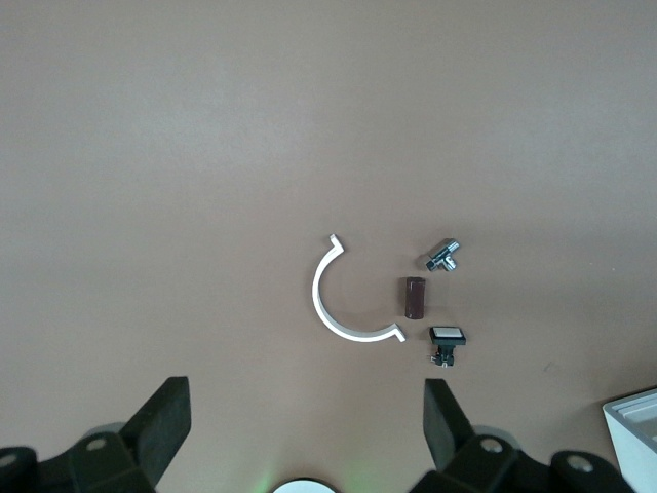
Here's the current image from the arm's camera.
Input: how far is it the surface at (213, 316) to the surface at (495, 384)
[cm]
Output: I'd say 48.1 centimetres.
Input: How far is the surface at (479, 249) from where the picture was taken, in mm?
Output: Estimated at 615 millimetres.
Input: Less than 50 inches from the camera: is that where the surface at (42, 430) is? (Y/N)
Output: Y
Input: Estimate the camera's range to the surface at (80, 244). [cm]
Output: Approximately 64.0 centimetres.
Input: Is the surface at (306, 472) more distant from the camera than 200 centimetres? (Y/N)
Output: N
